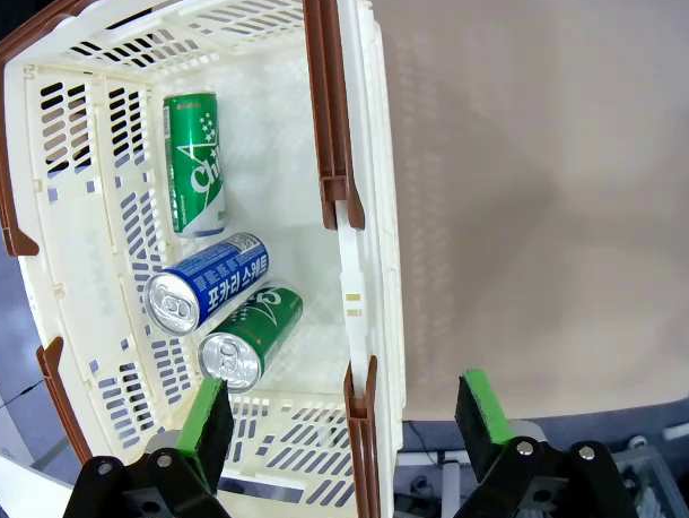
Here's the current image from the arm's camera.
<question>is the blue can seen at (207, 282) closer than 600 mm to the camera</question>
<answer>yes</answer>
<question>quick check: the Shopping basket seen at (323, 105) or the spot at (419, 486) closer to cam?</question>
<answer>Shopping basket seen at (323, 105)</answer>
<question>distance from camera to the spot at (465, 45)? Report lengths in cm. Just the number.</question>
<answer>31.4</answer>
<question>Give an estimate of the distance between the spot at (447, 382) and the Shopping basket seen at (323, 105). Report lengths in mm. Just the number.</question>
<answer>330</answer>
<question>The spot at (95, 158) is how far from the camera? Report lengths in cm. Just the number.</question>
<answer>30.6</answer>
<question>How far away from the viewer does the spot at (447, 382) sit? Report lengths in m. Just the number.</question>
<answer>0.401</answer>
